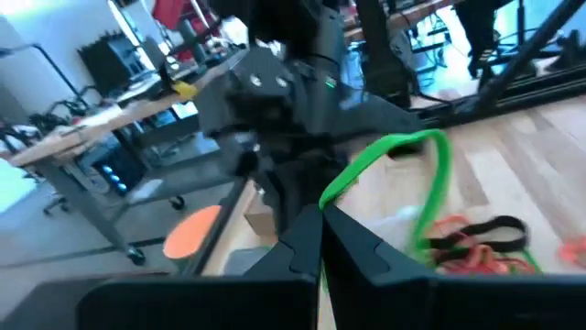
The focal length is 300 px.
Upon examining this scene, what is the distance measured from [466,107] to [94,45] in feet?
14.734

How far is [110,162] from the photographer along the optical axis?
122.92 inches

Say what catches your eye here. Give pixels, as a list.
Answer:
- green band (443, 167)

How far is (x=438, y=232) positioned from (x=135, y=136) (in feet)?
7.712

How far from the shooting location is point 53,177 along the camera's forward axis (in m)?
1.691

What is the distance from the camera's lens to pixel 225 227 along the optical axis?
0.586m

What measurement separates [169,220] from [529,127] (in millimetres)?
2497

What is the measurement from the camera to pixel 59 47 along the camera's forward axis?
365.6 cm

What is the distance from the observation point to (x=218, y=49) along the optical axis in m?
1.418

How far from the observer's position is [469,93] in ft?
2.038

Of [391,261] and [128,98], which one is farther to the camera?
[128,98]

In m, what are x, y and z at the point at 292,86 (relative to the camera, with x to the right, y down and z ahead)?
(-0.002, -0.054, 0.200)

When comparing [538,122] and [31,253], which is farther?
[31,253]

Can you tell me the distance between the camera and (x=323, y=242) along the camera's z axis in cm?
8.9

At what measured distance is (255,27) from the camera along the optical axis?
205 millimetres

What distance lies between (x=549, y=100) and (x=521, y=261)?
35.5cm

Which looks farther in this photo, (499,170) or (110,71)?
(110,71)

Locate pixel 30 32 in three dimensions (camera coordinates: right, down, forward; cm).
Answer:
(-317.2, -161.8, 353.0)
